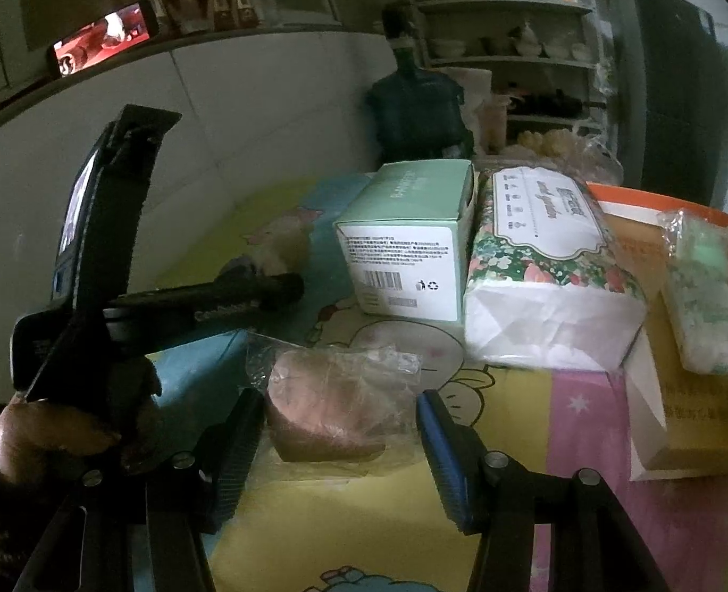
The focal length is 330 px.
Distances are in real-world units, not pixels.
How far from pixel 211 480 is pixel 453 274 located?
0.443 feet

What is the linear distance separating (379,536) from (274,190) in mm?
434

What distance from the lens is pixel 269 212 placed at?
37.7cm

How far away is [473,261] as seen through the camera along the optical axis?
137 millimetres

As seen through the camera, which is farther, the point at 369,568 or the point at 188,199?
the point at 188,199

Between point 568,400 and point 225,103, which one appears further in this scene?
point 225,103

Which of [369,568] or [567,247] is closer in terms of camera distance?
[369,568]

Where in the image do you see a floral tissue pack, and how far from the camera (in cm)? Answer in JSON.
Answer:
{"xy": [542, 266], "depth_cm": 11.7}

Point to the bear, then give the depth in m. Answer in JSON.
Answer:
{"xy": [281, 250], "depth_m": 0.216}

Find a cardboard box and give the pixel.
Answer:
[696, 409]

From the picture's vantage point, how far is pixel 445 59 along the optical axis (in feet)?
4.476

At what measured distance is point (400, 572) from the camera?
9.0cm

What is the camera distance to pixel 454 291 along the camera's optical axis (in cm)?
16.3

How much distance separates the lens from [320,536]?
107 mm

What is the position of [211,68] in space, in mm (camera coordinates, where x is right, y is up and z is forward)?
(-209, 329, 348)

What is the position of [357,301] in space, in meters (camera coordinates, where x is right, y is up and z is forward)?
(-0.004, -0.003, 0.213)

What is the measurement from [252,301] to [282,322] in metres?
0.079

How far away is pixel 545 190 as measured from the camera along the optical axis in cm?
16.1

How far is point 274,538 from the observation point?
0.108 meters

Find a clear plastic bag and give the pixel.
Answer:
(334, 404)

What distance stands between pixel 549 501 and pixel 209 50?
555 millimetres
